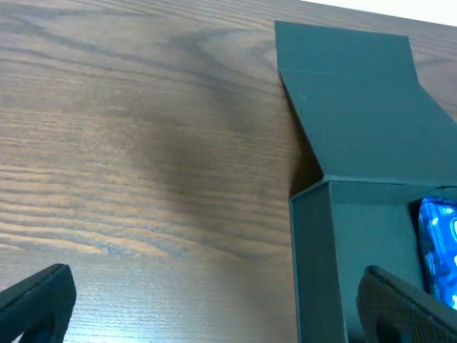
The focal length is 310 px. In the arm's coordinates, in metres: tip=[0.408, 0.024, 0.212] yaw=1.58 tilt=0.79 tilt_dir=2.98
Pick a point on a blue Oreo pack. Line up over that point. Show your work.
Blue Oreo pack: pixel (451, 272)
Spot straight below the gripper: (174, 276)
Offset right in the image ≈ 0.269 m
Offset up in the image ≈ 0.006 m
Image right, in the arm's axes = (cos(yaw), sin(yaw)) = (cos(1.58), sin(1.58)) = (-0.009, 1.000)
Image up, in the arm's axes = (-sin(yaw), cos(yaw)) = (-1.000, -0.009)
Move = offset right · image right + offset up · image up = 0.269 · (-0.009, 1.000) + 0.006 · (-1.000, -0.009) = (-0.008, 0.269) m
Goal = tip + move = (0.408, 0.024) + (-0.008, 0.269) = (0.400, 0.293) m
Length of the move = √((-0.008)² + 0.269²) = 0.269 m
Lined up before the move (within 0.02 m)? 0.269 ≥ 0.02, so no
